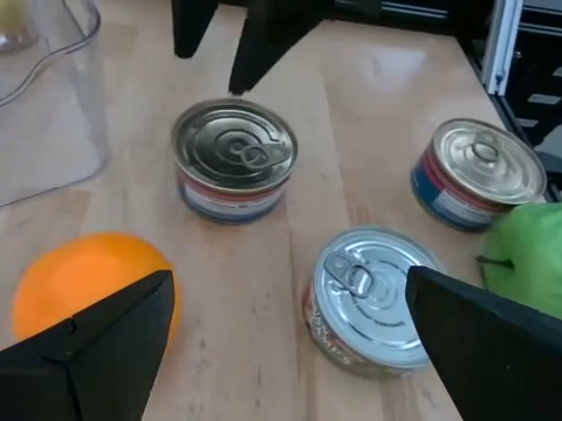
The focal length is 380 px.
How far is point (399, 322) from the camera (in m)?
0.21
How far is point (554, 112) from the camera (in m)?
0.55
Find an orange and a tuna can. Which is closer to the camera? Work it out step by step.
Orange: pixel (95, 264), depth ≈ 16.7 cm
Tuna can: pixel (233, 139), depth ≈ 25.4 cm
Comparison: 16.7 < 25.4
Answer: orange
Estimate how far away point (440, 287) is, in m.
0.09
